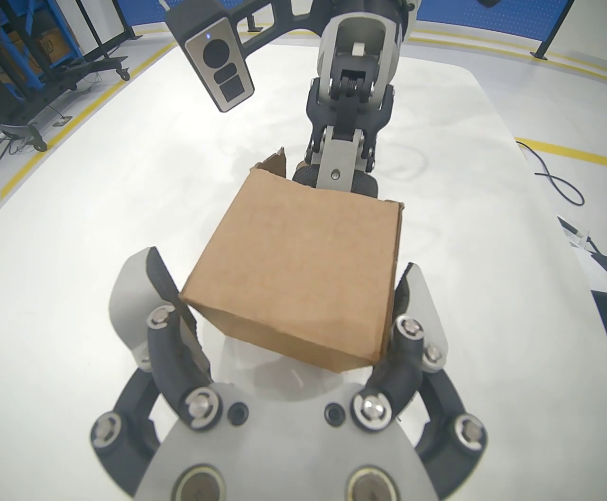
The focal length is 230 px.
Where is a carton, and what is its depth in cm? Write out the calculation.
Position in the image: (303, 266)
Endpoints: (218, 226), (393, 304)
Size in the image = √((393 - 218)² + (304 - 226)²) = 192 px
Actual size ≈ 8.5 cm
Distance = focal length · actual size / size in the image = 230 · 8.5 / 192 = 10.2 cm
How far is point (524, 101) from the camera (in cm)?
144.0
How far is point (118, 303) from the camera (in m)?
0.082
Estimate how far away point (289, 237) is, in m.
0.105
